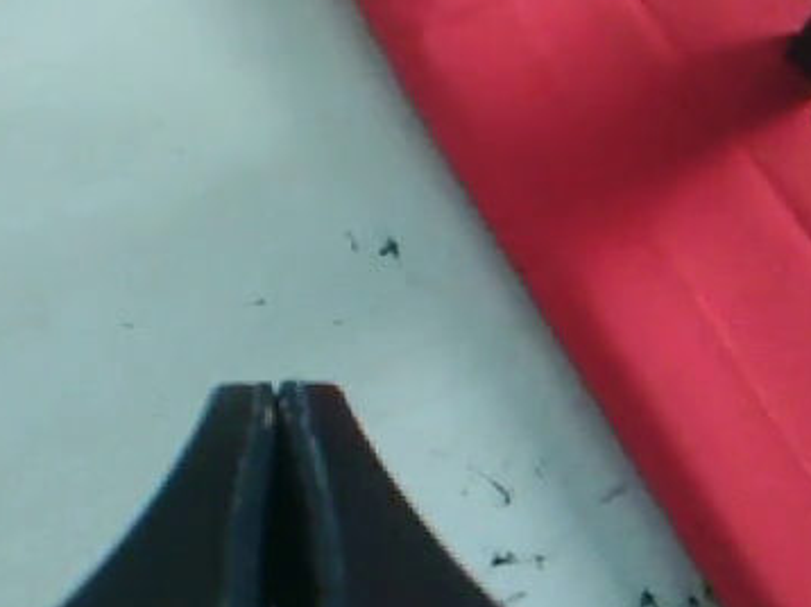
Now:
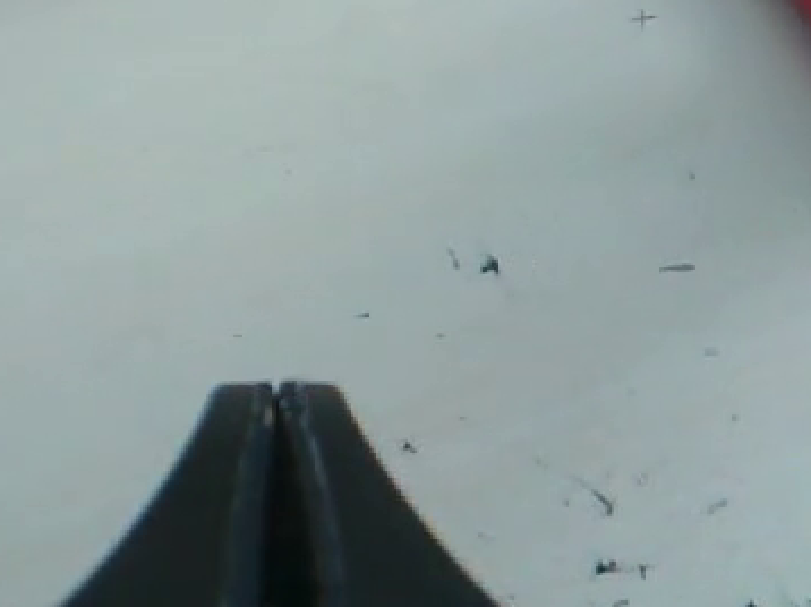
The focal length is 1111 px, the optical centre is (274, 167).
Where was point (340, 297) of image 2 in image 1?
[236, 284]
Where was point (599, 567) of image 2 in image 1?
[496, 558]
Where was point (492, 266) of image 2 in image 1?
[392, 248]
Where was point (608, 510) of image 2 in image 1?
[506, 500]
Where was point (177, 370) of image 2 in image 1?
[63, 363]
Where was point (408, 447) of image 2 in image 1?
hidden
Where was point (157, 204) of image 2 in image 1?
[42, 187]
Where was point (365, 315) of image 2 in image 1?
[261, 303]
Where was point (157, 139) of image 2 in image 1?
[42, 116]
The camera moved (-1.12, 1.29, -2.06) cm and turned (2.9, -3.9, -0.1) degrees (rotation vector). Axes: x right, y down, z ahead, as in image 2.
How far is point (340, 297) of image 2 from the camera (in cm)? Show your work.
Match in image 1: (236, 284)
Lens distortion: small
With the camera's turn undone = (236, 284) rotated by (-2.9, 3.9, 0.1) degrees = (311, 341)
Disparity in y = 341 - 297 = 44 px
Pixels from centre = 341 - 167 = 174 px
Depth = (focal length * move down - pixels from centre * move ahead) / disparity = (1111 * 1.29 - 174 * (-2.06)) / 44 = (1433.19 - (-358.44)) / 44 = 1791.63 / 44 = 40.7 cm
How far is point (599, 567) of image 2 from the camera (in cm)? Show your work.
Match in image 1: (496, 558)
Lens distortion: small
With the camera's turn undone = (496, 558) rotated by (-2.9, 3.9, 0.1) degrees = (580, 630)
Disparity in y = 630 - 567 = 63 px
Pixels from centre = 630 - 167 = 463 px
Depth = (focal length * move down - pixels from centre * move ahead) / disparity = (1111 * 1.29 - 463 * (-2.06)) / 63 = (1433.19 - (-953.78)) / 63 = 2386.97 / 63 = 37.9 cm
